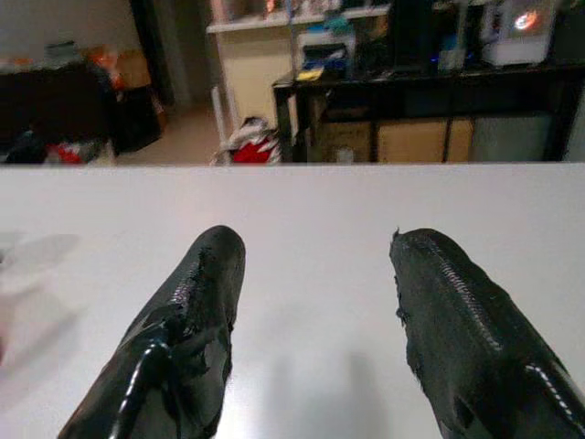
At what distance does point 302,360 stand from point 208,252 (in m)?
0.22

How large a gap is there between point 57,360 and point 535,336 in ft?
1.15

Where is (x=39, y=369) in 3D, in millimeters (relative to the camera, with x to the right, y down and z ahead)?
(-205, 123, 297)

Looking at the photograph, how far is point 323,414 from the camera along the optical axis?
23.6cm

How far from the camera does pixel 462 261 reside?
0.07 m

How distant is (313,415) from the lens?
0.24 meters

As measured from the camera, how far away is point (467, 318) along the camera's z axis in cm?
6.4

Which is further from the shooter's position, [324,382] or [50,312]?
[50,312]

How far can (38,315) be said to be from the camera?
36.1 centimetres

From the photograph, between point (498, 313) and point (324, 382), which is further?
point (324, 382)

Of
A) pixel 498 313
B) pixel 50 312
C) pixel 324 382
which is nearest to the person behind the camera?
pixel 498 313

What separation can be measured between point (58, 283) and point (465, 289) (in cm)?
45.0

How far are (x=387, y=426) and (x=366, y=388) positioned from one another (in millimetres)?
29

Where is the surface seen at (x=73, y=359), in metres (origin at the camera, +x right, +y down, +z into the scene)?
(-0.180, 0.117, 0.300)

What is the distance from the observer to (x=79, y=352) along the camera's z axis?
1.005 feet

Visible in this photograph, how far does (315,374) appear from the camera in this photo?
26.4cm

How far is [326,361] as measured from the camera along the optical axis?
27.2 cm
